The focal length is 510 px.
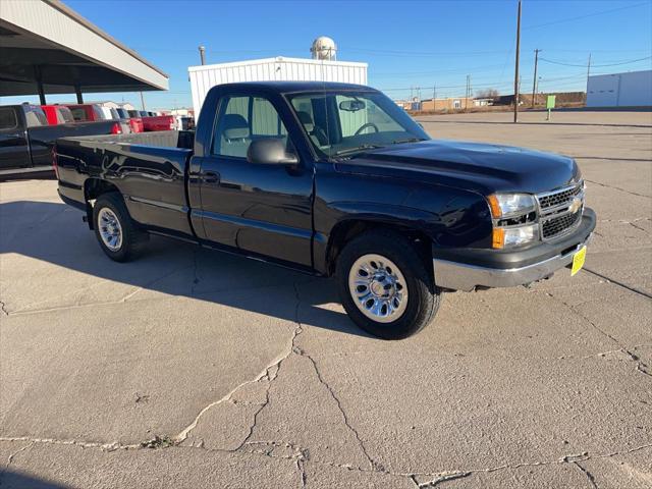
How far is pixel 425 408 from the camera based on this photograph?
309 cm

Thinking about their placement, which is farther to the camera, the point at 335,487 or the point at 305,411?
the point at 305,411

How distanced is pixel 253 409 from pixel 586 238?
2.78 metres

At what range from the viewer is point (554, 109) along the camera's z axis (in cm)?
7319

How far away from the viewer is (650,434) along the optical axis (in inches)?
108

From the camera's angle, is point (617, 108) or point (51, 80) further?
point (617, 108)

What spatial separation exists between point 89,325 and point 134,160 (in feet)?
6.39

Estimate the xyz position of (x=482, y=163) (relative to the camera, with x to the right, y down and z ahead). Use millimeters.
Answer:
(1110, -575, 3652)

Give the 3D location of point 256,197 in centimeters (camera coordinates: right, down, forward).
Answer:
(-60, -40, 439)

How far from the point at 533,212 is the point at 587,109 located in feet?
238

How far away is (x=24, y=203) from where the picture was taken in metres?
10.5

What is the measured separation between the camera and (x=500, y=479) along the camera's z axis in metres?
2.48

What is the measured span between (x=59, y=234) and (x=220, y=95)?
4.55 m

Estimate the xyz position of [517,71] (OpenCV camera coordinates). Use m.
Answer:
(14.99, -13.55, 40.38)

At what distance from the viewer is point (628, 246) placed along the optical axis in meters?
6.07

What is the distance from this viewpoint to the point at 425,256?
3672mm

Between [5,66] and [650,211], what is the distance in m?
28.1

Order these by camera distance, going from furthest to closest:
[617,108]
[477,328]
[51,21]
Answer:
1. [617,108]
2. [51,21]
3. [477,328]

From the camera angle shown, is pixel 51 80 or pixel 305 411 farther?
pixel 51 80

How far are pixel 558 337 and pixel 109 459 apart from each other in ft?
10.3

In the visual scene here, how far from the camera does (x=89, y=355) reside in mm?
3945

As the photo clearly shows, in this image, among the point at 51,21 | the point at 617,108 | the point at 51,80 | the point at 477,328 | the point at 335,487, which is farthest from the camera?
the point at 617,108

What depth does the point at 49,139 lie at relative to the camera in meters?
12.0
